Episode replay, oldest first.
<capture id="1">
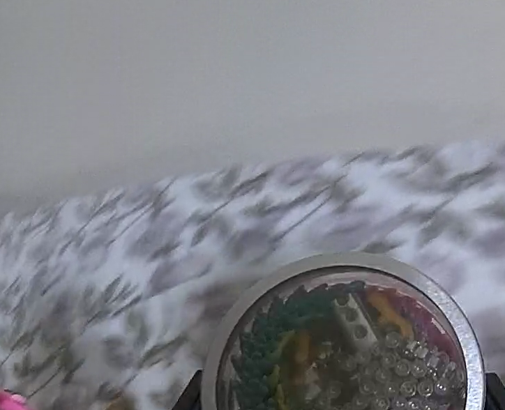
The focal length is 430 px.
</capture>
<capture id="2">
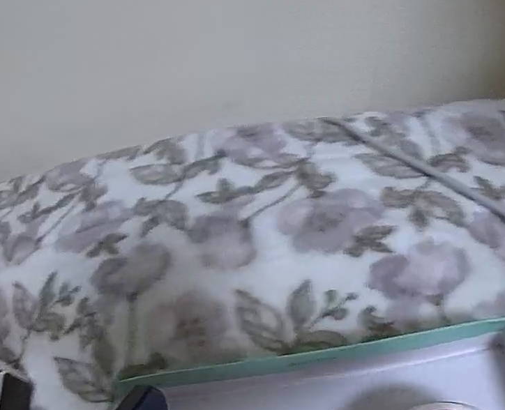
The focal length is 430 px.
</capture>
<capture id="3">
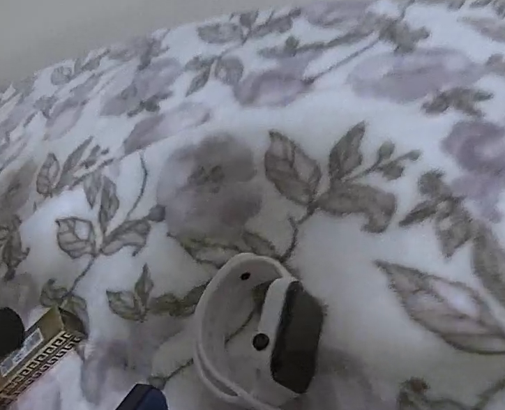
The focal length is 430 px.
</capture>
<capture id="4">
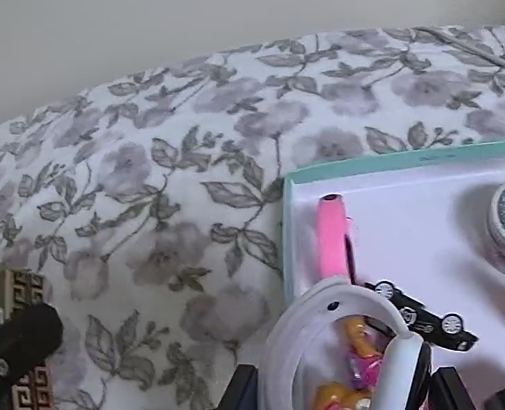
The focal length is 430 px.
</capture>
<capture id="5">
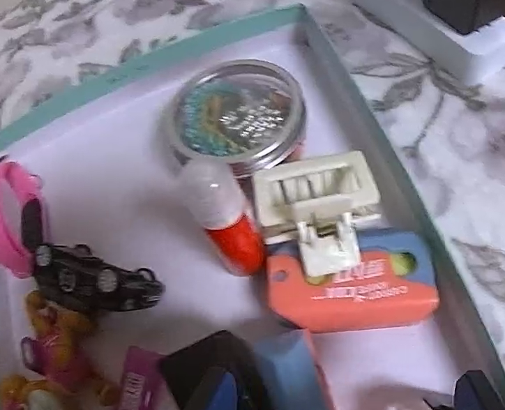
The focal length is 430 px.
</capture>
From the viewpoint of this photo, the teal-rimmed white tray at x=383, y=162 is 8.0 inches away.
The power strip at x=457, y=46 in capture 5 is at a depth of 8.8 inches.
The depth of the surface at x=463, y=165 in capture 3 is 7.1 inches.
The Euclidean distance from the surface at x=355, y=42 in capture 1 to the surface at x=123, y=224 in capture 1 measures 12.7 inches.
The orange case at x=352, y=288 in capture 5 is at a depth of 6.6 inches.
